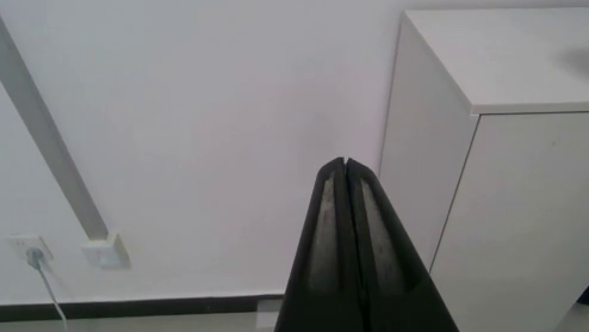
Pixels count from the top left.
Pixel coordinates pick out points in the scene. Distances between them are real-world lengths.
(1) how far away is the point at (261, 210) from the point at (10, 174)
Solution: about 411 mm
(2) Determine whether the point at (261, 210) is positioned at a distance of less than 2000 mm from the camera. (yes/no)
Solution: yes
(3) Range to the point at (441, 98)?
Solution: about 359 mm
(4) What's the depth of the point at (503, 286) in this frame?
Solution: about 441 mm
